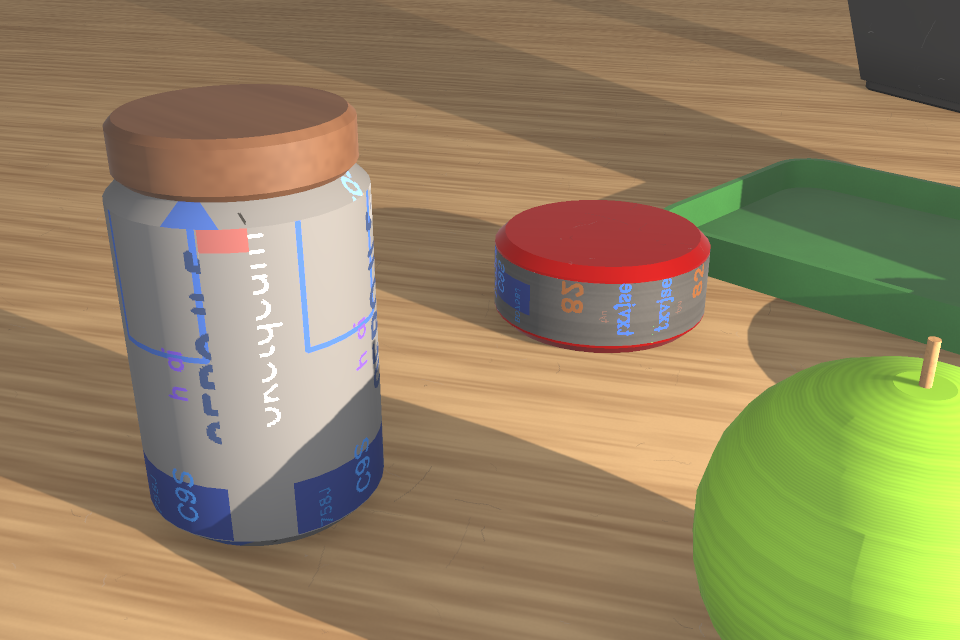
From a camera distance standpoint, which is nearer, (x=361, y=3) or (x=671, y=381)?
(x=671, y=381)

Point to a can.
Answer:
(601,275)

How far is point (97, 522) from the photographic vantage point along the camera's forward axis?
293 millimetres

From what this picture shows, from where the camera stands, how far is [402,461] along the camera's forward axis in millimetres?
322

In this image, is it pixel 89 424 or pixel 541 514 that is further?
pixel 89 424

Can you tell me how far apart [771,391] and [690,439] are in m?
0.112

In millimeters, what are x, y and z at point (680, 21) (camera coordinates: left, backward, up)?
(-213, -1097, 317)

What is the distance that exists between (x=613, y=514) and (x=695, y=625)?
1.91 inches

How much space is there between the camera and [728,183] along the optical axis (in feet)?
1.706

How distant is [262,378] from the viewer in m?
0.255

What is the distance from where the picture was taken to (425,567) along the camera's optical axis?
275 mm

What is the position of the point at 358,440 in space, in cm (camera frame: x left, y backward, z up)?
(3.3, -28.2, -3.3)

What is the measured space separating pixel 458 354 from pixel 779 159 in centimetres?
32.2

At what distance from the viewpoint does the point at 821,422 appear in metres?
0.201

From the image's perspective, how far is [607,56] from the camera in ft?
3.021

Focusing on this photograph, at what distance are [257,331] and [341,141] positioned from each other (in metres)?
0.050

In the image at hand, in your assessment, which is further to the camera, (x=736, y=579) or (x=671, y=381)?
(x=671, y=381)

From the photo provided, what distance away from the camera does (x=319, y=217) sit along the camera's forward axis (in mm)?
247
